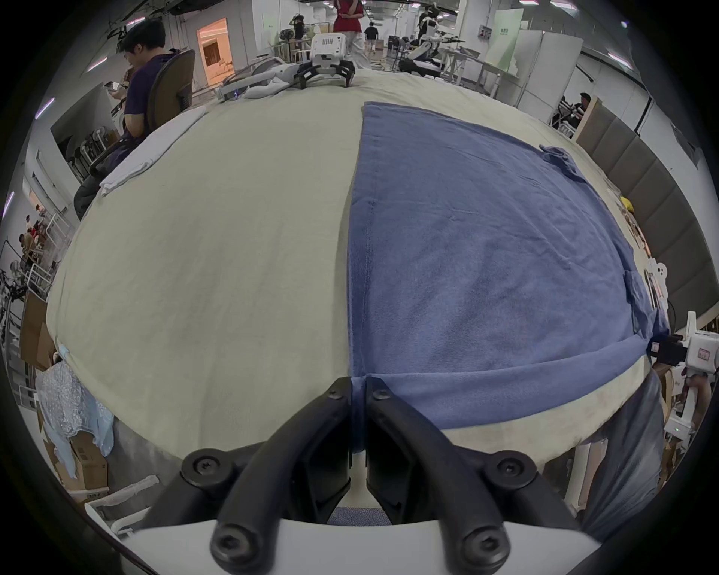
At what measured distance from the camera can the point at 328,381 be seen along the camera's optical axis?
12.6 cm

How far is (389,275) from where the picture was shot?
15.3 cm

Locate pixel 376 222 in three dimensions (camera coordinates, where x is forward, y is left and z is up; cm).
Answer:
(17.1, -1.4, 5.4)

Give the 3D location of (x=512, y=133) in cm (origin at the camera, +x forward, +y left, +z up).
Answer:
(34.4, -38.2, 38.8)

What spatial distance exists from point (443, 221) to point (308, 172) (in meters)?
0.145

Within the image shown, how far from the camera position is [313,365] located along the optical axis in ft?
0.420

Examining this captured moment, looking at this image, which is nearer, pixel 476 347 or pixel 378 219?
pixel 476 347

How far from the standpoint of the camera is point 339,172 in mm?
200

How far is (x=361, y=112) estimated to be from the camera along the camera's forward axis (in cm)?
28.6

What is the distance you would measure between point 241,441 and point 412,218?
8.60 inches

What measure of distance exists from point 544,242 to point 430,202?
0.146 m

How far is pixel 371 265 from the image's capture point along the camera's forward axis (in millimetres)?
155

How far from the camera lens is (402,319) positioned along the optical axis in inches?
5.54

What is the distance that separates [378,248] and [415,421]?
123mm

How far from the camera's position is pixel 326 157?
0.699 ft

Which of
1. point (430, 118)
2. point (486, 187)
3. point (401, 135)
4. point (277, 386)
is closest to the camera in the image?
point (277, 386)

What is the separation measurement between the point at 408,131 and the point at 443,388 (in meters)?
0.331

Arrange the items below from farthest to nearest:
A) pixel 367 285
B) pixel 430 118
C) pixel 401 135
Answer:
1. pixel 430 118
2. pixel 401 135
3. pixel 367 285

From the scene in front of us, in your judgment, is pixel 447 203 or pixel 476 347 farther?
pixel 447 203

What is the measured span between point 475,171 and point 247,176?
0.278 m

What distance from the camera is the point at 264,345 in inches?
5.08

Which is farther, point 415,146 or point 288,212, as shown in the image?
point 415,146

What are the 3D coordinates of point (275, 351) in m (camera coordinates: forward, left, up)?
(0.128, 0.056, -0.042)
